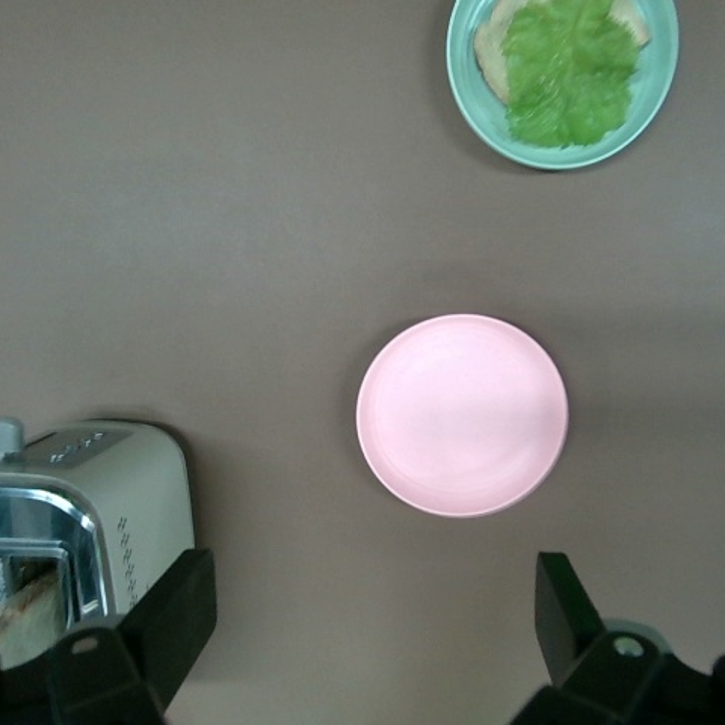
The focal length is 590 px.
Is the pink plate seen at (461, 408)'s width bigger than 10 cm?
yes
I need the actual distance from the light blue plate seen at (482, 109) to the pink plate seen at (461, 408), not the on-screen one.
27.7 cm
